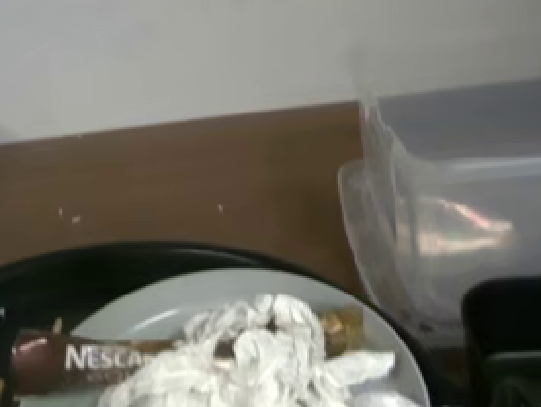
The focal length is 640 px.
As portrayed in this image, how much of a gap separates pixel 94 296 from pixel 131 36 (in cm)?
28.2

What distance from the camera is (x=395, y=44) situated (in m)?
0.601

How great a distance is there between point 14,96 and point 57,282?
0.275 m

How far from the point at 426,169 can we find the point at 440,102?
18.6 centimetres

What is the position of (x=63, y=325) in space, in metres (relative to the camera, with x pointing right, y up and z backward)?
(-0.125, -0.074, -0.374)

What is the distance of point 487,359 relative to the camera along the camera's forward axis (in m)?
0.329

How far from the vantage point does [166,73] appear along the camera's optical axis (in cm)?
59.8

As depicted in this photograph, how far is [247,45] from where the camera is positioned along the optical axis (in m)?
0.590

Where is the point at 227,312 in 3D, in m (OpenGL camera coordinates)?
(-0.023, -0.055, -0.327)

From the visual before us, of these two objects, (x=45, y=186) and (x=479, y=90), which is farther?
(x=45, y=186)

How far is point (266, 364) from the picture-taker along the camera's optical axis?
0.928ft

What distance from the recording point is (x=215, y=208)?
482 mm

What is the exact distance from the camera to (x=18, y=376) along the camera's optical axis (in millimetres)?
290

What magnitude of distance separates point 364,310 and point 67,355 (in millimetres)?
150

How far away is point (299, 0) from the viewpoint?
1.878 ft

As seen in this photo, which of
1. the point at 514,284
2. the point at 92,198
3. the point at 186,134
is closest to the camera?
the point at 514,284

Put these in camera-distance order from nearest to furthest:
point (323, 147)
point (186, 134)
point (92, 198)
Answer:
point (92, 198) < point (323, 147) < point (186, 134)

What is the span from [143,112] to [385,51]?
0.237 m

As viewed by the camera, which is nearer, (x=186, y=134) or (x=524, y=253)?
(x=524, y=253)

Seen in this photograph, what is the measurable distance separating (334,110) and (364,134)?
0.711 feet

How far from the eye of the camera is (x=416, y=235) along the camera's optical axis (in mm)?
317

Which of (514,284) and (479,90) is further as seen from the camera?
(479,90)

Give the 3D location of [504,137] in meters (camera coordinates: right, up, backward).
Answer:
(0.167, 0.048, -0.483)
